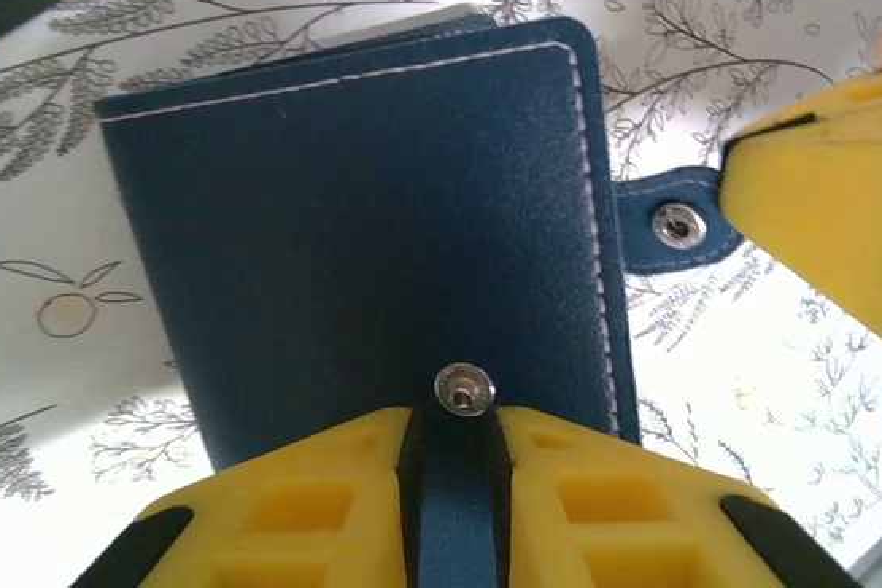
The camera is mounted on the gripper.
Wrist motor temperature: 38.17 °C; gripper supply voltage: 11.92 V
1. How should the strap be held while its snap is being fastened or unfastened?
Gently but firmly, near the snap.
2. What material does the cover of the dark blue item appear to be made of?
The cover appears to be made of leather or a leather-like material.
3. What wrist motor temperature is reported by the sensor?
The reported wrist motor temperature is 38.17 °C.
4. Gripper-to-metal snap stud seen at [466, 386] alignment offset, please. In centimeters, please.
0.2 cm right, 0.6 cm up
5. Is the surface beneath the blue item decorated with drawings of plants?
Yes, it is.
